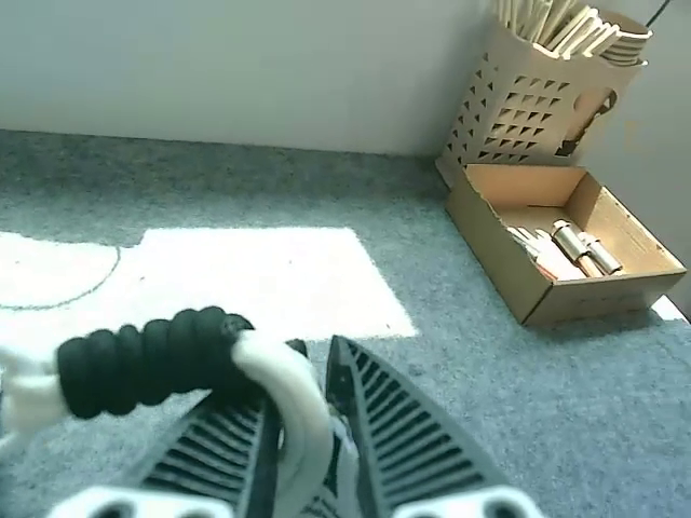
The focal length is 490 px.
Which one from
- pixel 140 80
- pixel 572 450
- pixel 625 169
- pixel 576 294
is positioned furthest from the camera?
pixel 625 169

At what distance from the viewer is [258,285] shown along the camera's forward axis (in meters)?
0.345

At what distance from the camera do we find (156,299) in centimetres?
31.7

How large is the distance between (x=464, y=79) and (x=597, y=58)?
12.4 cm

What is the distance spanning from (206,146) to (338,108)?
0.439 feet

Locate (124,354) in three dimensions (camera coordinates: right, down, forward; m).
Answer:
(-0.048, 0.020, 0.101)

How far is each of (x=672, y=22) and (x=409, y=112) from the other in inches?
10.75

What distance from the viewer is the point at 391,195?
1.516 ft

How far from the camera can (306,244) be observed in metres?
0.387

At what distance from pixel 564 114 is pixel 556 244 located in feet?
0.417

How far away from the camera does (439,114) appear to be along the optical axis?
0.528 m

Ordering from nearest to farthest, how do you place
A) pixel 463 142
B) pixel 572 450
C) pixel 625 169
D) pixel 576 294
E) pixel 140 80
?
pixel 572 450 → pixel 576 294 → pixel 140 80 → pixel 463 142 → pixel 625 169

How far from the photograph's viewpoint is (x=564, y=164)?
513mm

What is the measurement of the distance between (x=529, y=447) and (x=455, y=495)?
0.256 metres

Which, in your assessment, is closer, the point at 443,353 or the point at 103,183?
the point at 443,353

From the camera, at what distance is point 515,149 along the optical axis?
1.584 ft

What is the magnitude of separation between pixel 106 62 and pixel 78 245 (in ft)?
0.530

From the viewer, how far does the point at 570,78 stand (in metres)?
0.447

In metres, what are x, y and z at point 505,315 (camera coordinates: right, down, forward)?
(0.116, 0.044, 0.383)

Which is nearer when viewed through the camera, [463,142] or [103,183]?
[103,183]

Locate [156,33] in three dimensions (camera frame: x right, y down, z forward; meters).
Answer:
(-0.161, -0.180, 0.390)

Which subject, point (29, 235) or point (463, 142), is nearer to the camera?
point (29, 235)

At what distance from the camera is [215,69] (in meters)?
0.424
